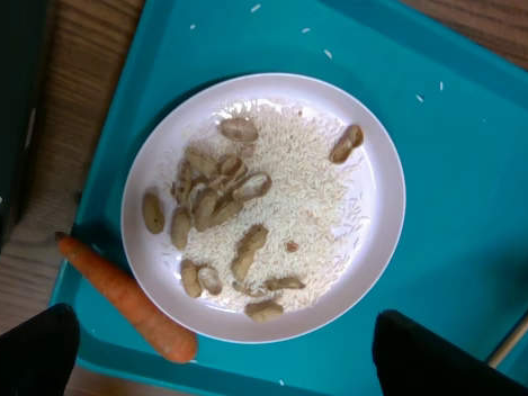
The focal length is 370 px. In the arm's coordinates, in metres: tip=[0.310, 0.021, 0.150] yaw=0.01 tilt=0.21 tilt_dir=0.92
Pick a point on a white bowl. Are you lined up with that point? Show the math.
White bowl: pixel (224, 326)
Where the gripper would land: (196, 184)
Error right in the image ≈ 0.018 m
Error up in the image ≈ -0.107 m
Image right, in the arm's axes = (cos(yaw), sin(yaw)) = (cos(0.01), sin(0.01)) = (1.000, 0.010)
Image up, in the arm's axes = (-sin(yaw), cos(yaw)) = (-0.010, 1.000)
Move = error right · image right + error up · image up = 0.018 · (1.000, 0.010) + (-0.107) · (-0.010, 1.000) = (0.019, -0.107) m
New position = tip + move = (0.310, 0.021) + (0.019, -0.107) = (0.329, -0.086) m
Distance to move = √(0.019² + (-0.107)²) = 0.109 m
Lined up (within 0.02 m)? 0.109 ≥ 0.02, so no
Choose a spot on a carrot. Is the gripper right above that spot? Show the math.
Carrot: pixel (172, 340)
Where the gripper would land: (196, 184)
Error right in the image ≈ -0.019 m
Error up in the image ≈ -0.105 m
Image right, in the arm's axes = (cos(yaw), sin(yaw)) = (cos(0.01), sin(0.01)) = (1.000, 0.010)
Image up, in the arm's axes = (-sin(yaw), cos(yaw)) = (-0.010, 1.000)
Move = error right · image right + error up · image up = -0.019 · (1.000, 0.010) + (-0.105) · (-0.010, 1.000) = (-0.018, -0.105) m
New position = tip + move = (0.310, 0.021) + (-0.018, -0.105) = (0.292, -0.084) m
Distance to move = √((-0.018)² + (-0.105)²) = 0.107 m
Lined up (within 0.02 m)? 0.107 ≥ 0.02, so no
